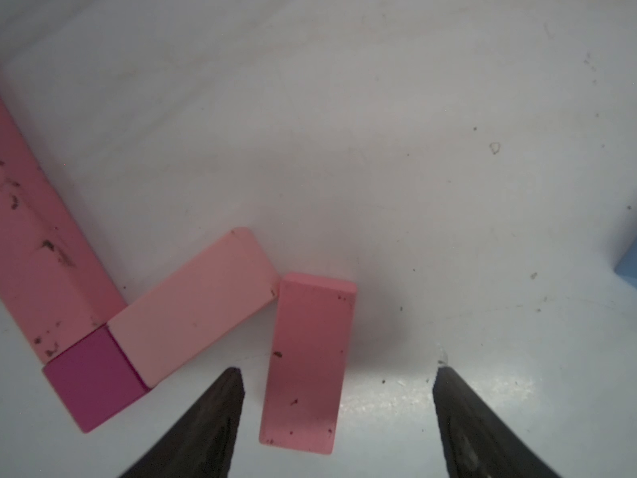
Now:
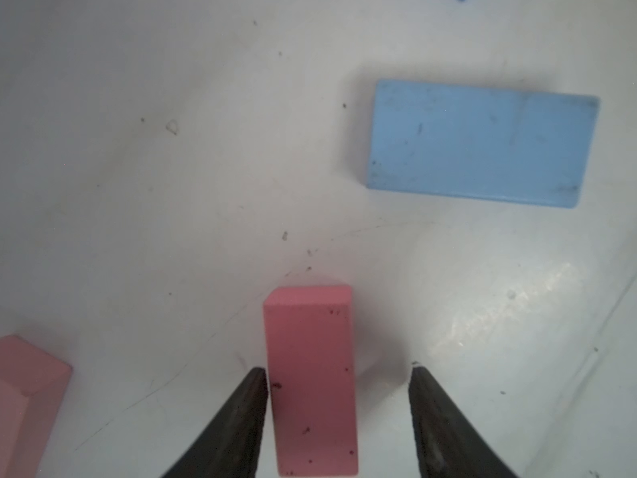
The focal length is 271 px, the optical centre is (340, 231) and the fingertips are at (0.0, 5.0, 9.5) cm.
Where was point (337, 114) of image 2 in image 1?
[620, 211]
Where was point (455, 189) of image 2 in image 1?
out of view
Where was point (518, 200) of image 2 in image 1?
out of view
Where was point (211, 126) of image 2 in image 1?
[524, 164]
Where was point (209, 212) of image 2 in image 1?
[484, 227]
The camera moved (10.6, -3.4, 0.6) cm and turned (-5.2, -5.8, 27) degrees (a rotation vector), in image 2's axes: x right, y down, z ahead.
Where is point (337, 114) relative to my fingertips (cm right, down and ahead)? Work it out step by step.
Same point in image 1: (620, 211)
Lens distortion: small
Corrected for the turn = (620, 211) rotated by (5.2, 5.8, -27) degrees = (640, 31)
Parallax in x = 640 − 337 = 303 px
Pixels from centre = 640 − 340 = 300 px
Depth = (focal length × move right − pixels from centre × move ahead) / parallax = (271 × 10.6 − 300 × 0.6) / 303 = (2872.6 − 180) / 303 = 2692.6 / 303 = 8.9 cm
Right of the camera ≈ -0.1 cm
Down from the camera ≈ -3.6 cm
From the fingertips = (right, down, depth) − fingertips = (-0.1, -3.6, 8.9) − (0.0, 5.0, 9.5) = (-0.1, -8.6, -0.6) cm
Would the fingertips close on that exact spot? no
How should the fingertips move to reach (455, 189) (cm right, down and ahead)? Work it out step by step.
Same point in image 1: out of view, so can't triangulate
Estimated depth ≈ 7.6 cm
Right of the camera = (x − centre x) × depth / focal length = (455 − 340) × 7.6 / 271 = 3.2 cm
Down from the camera = (y − centre y) × depth / focal length = (189 − 231) × 7.6 / 271 = -1.2 cm
From the fingertips = (right, down, depth) − fingertips = (3.2, -1.2, 7.6) − (0.0, 5.0, 9.5) = (3.2, -6.2, -1.9) cm
Would the fingertips close on that exact spot? no
